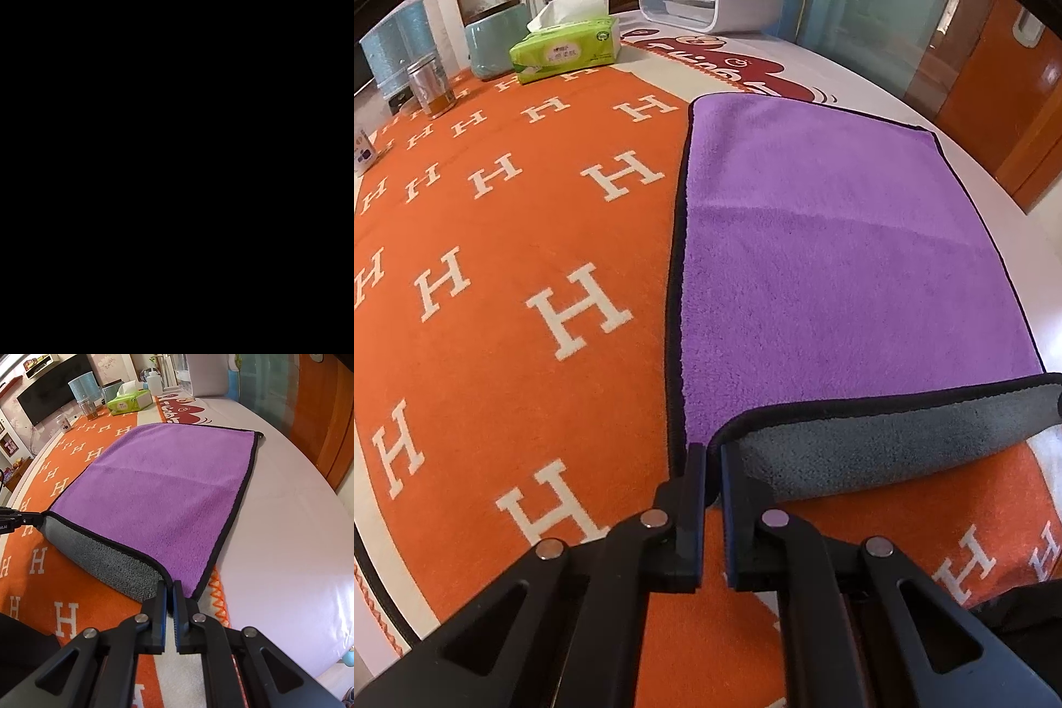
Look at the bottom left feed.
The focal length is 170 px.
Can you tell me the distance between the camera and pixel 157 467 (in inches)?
9.54

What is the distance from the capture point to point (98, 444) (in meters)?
0.352

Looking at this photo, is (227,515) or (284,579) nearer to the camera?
(284,579)

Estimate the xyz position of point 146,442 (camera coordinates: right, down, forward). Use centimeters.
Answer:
(-5.7, -17.5, 29.1)

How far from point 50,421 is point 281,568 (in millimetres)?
2720

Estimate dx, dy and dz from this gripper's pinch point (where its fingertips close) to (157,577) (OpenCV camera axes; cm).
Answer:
(-1.1, -0.5, 1.1)

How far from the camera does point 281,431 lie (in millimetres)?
340

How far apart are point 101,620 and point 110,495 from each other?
6.69 inches

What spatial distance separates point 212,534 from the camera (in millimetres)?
170

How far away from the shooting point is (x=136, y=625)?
0.066 m

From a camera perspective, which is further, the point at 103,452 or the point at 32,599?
the point at 103,452

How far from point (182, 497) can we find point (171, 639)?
15.9 centimetres

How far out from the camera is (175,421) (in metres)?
0.347

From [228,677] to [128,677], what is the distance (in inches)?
1.30

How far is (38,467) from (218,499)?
2.039 ft

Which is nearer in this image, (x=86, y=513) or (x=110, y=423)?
(x=86, y=513)

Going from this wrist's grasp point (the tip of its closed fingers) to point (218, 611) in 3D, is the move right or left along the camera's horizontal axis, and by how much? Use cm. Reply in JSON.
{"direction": "right", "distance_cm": 4.4}

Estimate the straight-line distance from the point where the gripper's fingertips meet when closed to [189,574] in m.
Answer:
0.029

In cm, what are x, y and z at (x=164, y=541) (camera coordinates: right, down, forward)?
(-1.3, 1.1, 17.4)

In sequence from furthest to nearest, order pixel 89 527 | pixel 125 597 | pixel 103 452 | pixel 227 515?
pixel 103 452
pixel 89 527
pixel 227 515
pixel 125 597

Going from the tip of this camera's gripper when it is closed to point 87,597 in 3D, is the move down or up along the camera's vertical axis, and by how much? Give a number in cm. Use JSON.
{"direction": "down", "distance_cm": 3.0}

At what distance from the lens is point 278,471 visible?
21.5cm

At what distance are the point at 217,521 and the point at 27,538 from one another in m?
0.343

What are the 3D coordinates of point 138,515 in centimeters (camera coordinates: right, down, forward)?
(-4.6, -2.0, 19.9)

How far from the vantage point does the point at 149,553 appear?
0.552 ft

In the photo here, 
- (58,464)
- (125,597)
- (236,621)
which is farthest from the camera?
(58,464)

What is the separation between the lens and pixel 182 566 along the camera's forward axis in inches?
6.14
